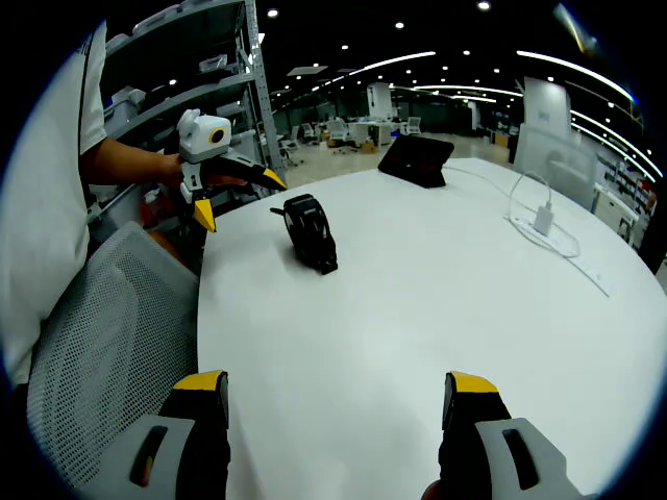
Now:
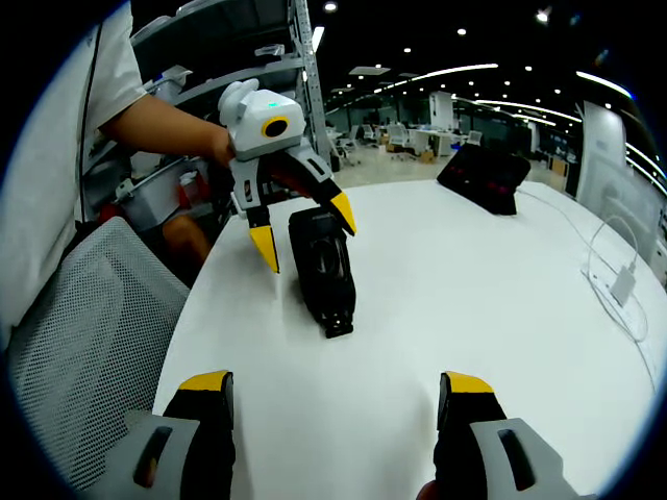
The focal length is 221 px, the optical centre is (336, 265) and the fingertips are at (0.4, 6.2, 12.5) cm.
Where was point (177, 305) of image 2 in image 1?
[192, 295]
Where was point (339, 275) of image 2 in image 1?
[324, 236]
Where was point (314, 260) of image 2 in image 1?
[308, 227]
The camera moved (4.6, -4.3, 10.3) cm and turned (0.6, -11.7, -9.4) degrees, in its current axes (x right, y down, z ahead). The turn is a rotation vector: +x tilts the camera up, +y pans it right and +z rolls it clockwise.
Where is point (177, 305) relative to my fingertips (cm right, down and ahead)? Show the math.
In image 1: (192, 295)
Lens distortion: too large to triangulate
Depth ≈ 25.0 cm
Right of the camera ≈ -22.4 cm
Down from the camera ≈ 5.7 cm
From the fingertips = (right, down, depth) − fingertips = (-22.4, 5.7, 25.0) − (0.4, 6.2, 12.5) = (-22.8, -0.5, 12.5) cm
Would closing now pinch that exact spot? no
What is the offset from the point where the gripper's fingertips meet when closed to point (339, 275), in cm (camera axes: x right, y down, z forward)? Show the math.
In image 1: (324, 236)
Lens distortion: small
Corrected for the turn = (324, 236) rotated by (-0.6, 11.7, 9.4) degrees = (374, 240)
Parallax in x = 374 − 339 = 35 px
Pixels from centre = 374 − 336 = 38 px
Depth = (focal length × move right − pixels from centre × move ahead) ÷ parallax = (221 × 4.6 − 38 × 10.3) ÷ 35 = (1016.6 − 391.4) ÷ 35 = 625.2 ÷ 35 = 17.9 cm
Right of the camera = (x − centre x) × depth ÷ focal length = (339 − 336) × 17.9 ÷ 221 = 0.2 cm
Down from the camera = (y − centre y) × depth ÷ focal length = (275 − 265) × 17.9 ÷ 221 = 0.8 cm
From the fingertips = (right, down, depth) − fingertips = (0.2, 0.8, 17.9) − (0.4, 6.2, 12.5) = (-0.2, -5.4, 5.4) cm
Would closing now pinch that exact spot? no
